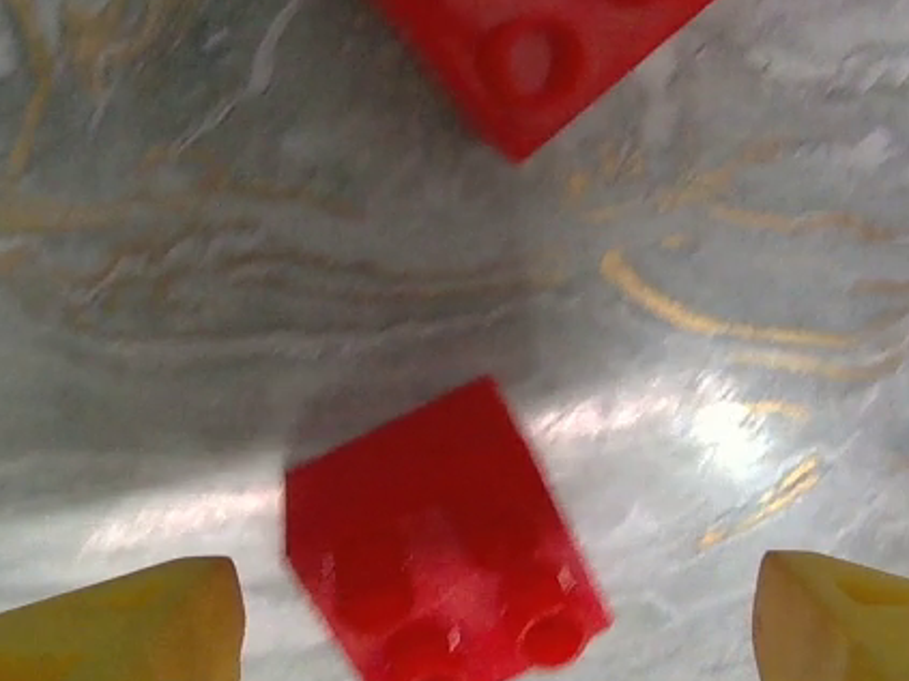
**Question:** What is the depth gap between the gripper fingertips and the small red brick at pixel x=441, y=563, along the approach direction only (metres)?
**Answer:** 0.007

